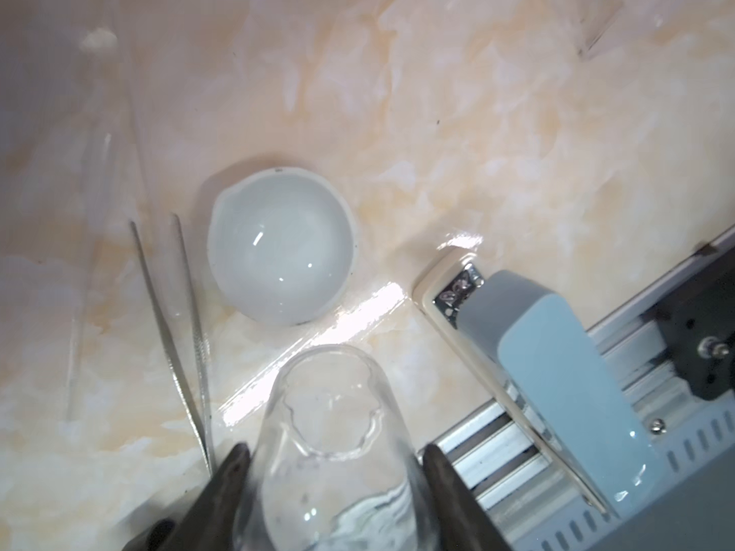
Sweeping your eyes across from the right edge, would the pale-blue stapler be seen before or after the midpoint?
before

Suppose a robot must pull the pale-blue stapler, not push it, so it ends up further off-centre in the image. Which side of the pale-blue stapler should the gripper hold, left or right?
right

